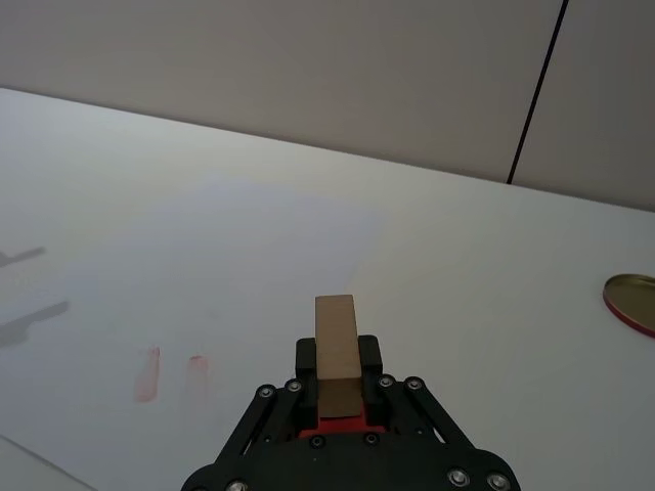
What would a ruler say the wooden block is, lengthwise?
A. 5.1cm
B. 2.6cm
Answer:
A.
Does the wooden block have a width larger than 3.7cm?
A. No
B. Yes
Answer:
A.
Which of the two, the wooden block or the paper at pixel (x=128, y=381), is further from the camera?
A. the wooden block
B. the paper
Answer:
B.
